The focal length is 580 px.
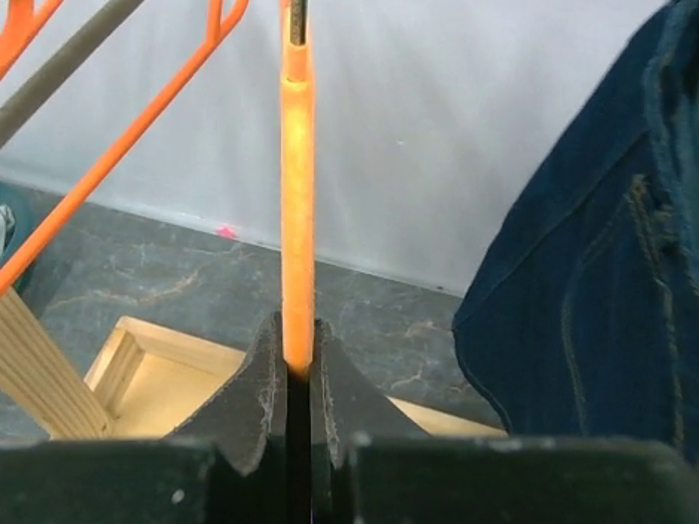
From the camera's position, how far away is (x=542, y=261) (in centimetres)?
42.1

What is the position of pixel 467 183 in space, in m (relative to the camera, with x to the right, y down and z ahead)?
(0.111, -0.074, 0.557)

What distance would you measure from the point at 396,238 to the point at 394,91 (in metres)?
0.197

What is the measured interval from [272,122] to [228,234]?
20.1cm

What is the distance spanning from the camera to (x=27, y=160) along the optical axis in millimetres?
722

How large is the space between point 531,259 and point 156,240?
0.460 meters

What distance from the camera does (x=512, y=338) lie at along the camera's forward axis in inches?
18.99

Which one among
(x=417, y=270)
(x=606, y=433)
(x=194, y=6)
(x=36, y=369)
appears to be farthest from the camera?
(x=417, y=270)

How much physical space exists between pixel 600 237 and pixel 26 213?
58.3 centimetres

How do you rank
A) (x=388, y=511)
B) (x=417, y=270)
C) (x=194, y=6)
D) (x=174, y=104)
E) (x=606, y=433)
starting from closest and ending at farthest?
(x=388, y=511)
(x=606, y=433)
(x=194, y=6)
(x=174, y=104)
(x=417, y=270)

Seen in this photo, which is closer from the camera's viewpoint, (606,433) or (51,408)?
(606,433)

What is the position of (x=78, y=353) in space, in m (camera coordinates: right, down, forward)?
(-0.298, 0.101, 0.620)

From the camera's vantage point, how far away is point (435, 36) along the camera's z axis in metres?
0.443

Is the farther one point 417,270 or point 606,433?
point 417,270

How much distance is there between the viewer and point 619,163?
1.054 feet

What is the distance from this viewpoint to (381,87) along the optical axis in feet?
1.616

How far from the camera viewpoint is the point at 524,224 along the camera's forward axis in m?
0.443

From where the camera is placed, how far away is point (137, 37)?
1.690ft

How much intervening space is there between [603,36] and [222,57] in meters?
0.307

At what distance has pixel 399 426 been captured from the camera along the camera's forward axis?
83 mm

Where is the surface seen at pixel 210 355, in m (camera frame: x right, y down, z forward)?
(-0.140, 0.093, 0.579)

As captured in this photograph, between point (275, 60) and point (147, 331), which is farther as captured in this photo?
point (147, 331)

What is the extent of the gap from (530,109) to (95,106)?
0.441 m
